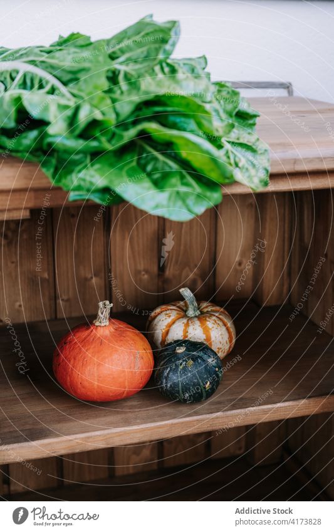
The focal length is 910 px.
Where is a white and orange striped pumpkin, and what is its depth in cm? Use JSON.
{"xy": [192, 324], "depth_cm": 156.7}
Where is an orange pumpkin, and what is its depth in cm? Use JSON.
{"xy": [103, 359], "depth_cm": 143.2}
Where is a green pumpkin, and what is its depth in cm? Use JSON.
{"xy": [187, 371], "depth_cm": 146.2}
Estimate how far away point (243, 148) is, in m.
1.28
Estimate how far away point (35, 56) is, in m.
1.27
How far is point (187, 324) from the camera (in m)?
1.57
